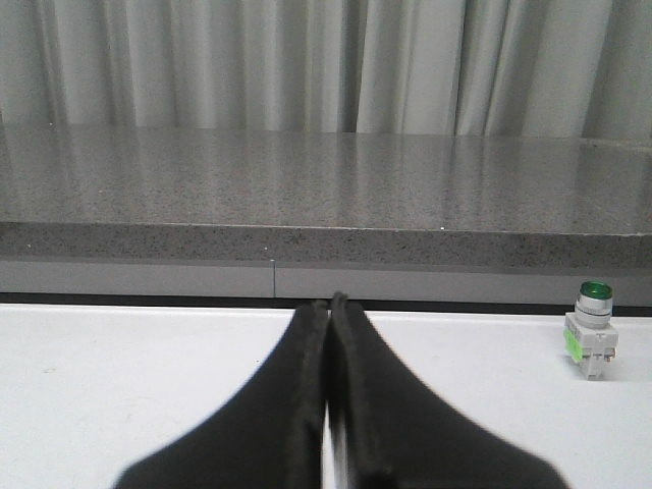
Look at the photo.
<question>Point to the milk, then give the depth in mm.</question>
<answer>I don't see any milk in this image.</answer>
<question>Calculate the distance from the point at (x=299, y=231) to the point at (x=93, y=251). Reply in plain English.</question>
<answer>It's about 206 mm.</answer>
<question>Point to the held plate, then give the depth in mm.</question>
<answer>I can't tell, because I don't see any held plate.</answer>
<question>Say whether the green-capped switch is located less than 600 mm from the camera that shot this. Yes or no?</question>
<answer>Yes.</answer>
